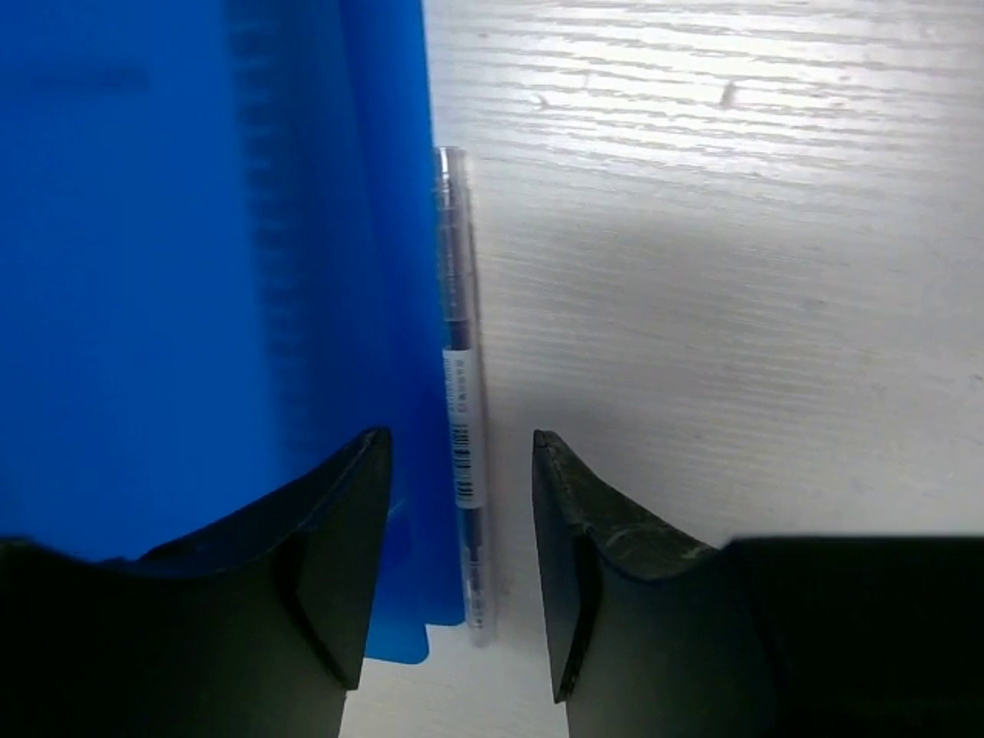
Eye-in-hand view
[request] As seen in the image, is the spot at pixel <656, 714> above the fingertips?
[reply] No.
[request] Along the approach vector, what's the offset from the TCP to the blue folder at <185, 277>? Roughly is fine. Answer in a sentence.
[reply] The blue folder at <185, 277> is 5 cm ahead.
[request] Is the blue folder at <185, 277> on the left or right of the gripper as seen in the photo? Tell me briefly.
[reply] Easy: left.
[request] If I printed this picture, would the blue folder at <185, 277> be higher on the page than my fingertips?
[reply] Yes.
